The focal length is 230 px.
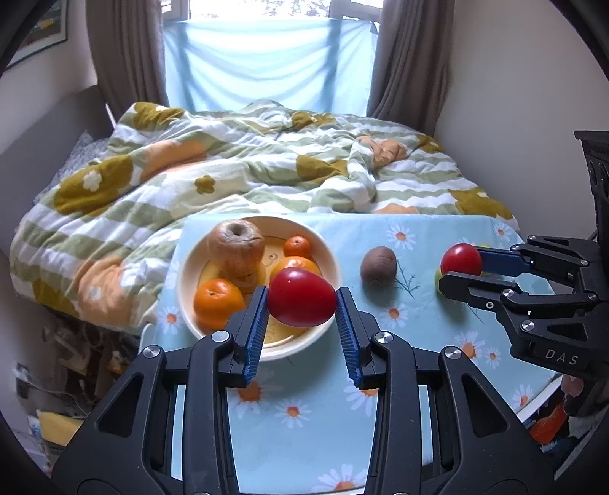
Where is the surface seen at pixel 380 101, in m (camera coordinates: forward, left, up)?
(1.220, -0.468, 0.802)

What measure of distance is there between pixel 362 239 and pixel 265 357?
0.227 meters

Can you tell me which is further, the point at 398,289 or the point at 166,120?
the point at 166,120

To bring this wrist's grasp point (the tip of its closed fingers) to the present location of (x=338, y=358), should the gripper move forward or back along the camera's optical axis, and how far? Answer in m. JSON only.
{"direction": "forward", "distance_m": 0.103}

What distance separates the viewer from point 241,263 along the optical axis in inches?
9.90

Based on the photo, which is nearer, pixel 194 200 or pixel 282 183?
pixel 194 200

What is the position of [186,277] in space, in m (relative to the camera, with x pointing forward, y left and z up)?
(0.258, 0.142, -0.054)

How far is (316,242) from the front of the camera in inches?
12.05

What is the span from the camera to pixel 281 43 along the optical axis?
1.031 m

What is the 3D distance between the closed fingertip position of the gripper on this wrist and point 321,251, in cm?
17.2

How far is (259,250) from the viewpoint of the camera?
263 mm

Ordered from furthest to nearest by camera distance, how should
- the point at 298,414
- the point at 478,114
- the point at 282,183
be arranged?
the point at 478,114, the point at 282,183, the point at 298,414

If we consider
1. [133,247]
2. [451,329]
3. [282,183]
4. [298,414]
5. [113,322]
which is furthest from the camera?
[282,183]

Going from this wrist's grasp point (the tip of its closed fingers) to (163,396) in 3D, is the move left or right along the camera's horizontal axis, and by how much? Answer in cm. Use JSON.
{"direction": "left", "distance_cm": 4.4}

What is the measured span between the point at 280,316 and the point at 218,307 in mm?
139

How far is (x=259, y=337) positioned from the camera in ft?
0.292

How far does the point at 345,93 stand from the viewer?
1.300 m

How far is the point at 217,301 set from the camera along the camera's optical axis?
219 mm

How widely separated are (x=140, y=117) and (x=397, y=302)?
1093 millimetres

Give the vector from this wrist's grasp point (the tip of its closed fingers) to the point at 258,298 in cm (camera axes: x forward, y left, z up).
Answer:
(-2.7, 2.0, 0.5)

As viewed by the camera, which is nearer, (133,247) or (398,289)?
(398,289)

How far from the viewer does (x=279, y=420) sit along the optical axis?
18.3cm

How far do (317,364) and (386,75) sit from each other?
1.444 metres

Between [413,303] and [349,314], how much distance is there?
0.773 ft

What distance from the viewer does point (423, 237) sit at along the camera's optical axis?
365mm

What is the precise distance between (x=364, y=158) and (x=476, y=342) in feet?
2.191

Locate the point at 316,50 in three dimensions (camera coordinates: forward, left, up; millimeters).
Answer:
(1078, -78, 1074)
